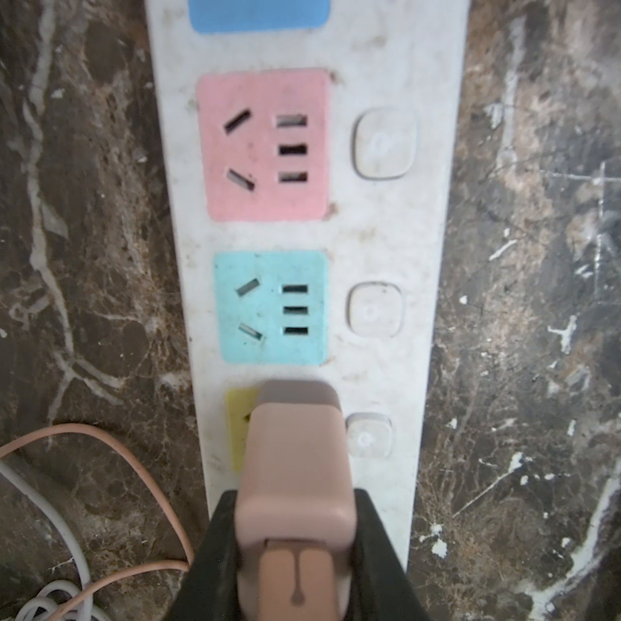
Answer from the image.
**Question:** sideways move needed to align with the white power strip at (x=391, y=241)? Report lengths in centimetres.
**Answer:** 2.9 cm right.

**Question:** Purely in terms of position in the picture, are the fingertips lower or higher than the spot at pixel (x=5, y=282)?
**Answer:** Lower.

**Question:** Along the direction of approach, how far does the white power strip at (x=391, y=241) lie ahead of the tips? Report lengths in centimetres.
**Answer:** 3.3 cm.

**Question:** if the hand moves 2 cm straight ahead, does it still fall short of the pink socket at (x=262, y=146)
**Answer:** Yes.

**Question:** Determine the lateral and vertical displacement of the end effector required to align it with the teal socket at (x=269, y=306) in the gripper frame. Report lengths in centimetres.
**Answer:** 0.6 cm left / 4.2 cm up.

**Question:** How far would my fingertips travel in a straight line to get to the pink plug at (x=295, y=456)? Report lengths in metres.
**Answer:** 0.024 m.

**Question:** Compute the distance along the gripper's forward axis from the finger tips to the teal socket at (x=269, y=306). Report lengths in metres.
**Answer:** 0.033 m.

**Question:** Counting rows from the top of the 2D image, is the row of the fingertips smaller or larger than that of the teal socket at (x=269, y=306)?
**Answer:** Larger.

